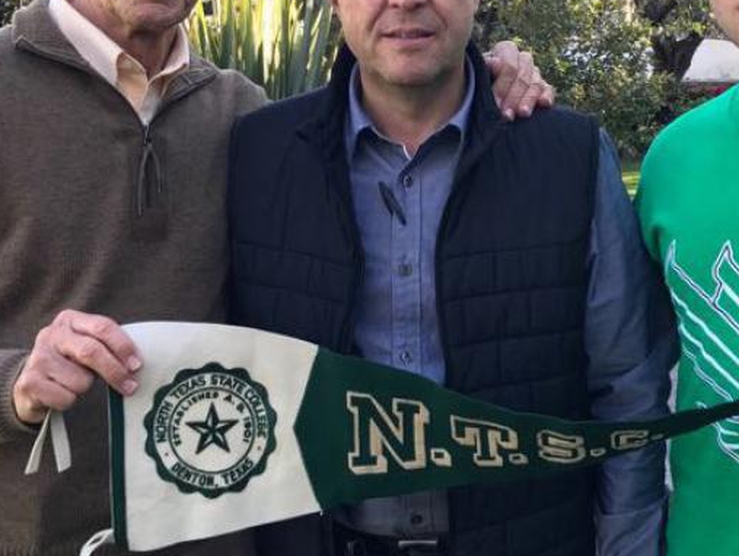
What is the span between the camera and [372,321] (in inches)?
91.5

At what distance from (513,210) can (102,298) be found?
804 mm

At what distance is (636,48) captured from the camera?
10.8 m

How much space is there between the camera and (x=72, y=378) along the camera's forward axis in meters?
1.95

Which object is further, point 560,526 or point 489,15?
point 489,15

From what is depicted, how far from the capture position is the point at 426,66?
2261 mm

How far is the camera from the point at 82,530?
2272 millimetres

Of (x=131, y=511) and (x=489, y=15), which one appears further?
(x=489, y=15)

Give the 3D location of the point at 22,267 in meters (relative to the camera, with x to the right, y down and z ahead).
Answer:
(-0.64, -0.02, 2.23)

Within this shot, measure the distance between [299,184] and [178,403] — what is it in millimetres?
529

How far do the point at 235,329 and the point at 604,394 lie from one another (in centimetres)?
78

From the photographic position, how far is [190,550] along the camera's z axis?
7.85 feet

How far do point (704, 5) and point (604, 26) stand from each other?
951 centimetres

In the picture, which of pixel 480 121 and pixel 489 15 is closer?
pixel 480 121

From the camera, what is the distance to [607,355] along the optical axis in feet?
7.59

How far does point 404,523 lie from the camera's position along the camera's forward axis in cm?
230

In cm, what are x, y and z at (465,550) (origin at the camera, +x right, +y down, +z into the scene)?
(18, 52, 224)

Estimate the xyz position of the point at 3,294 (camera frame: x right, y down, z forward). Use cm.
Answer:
(-68, 3, 224)

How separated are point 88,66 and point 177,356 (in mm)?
641

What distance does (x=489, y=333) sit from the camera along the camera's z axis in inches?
88.5

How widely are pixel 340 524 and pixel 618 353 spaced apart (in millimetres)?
646
